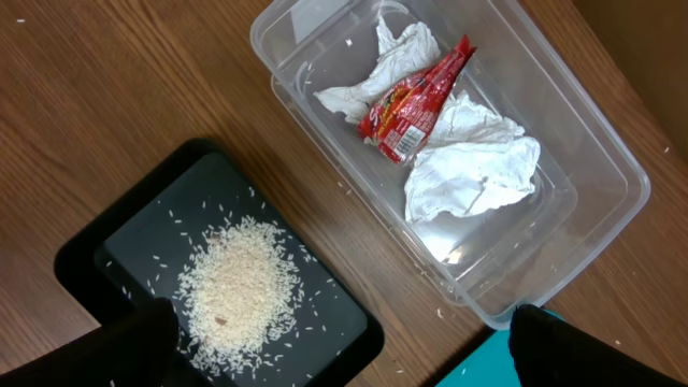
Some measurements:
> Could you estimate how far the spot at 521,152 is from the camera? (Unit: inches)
Depth: 13.7 inches.
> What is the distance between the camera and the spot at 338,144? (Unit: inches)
The camera is 10.6 inches from the spot at 338,144.
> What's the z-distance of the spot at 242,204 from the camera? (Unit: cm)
35.5 centimeters from the camera.
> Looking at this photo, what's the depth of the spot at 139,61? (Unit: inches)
Approximately 13.6 inches.
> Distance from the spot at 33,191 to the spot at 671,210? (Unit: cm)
Close to 69.7 centimeters.
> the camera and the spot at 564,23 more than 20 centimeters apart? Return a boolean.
true
